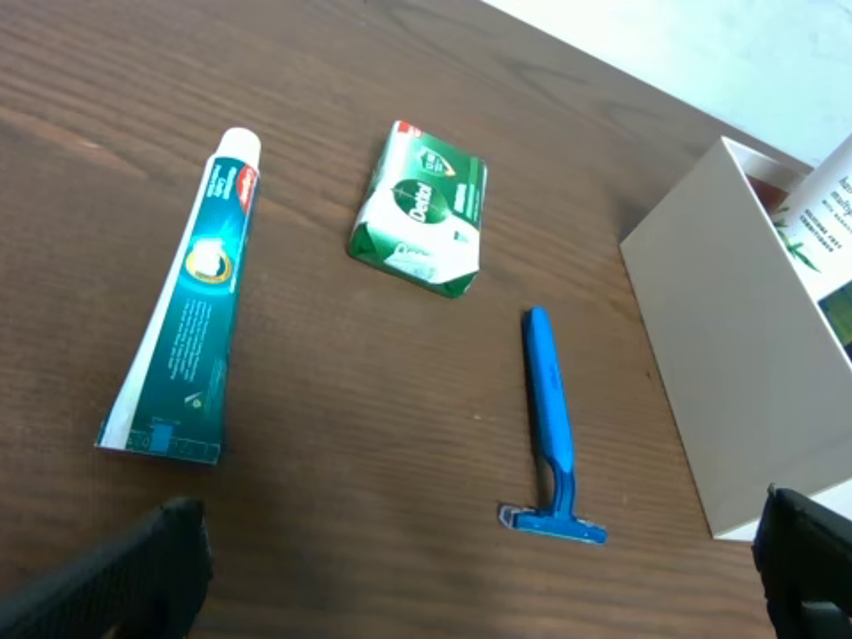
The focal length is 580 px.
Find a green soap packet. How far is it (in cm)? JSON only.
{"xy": [418, 228], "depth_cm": 25.5}
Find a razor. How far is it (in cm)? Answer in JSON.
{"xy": [551, 522], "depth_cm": 21.7}
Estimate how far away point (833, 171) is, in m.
0.28
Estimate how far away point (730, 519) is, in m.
0.26
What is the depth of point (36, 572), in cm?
14.9
